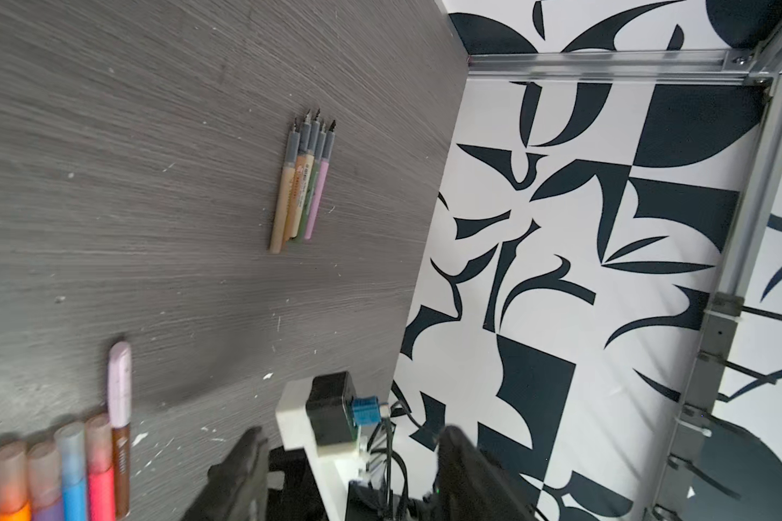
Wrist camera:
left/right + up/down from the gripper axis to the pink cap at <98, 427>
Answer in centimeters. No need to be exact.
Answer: left 17 centimeters, down 13 centimeters
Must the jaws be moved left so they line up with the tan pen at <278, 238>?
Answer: yes
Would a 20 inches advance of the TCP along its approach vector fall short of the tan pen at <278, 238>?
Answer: no
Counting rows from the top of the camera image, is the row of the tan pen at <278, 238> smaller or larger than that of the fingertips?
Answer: smaller
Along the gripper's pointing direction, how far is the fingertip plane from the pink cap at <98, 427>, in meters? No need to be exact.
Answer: 0.11 meters
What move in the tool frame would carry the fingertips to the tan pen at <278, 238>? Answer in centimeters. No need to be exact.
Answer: left 7 centimeters, down 7 centimeters, forward 26 centimeters
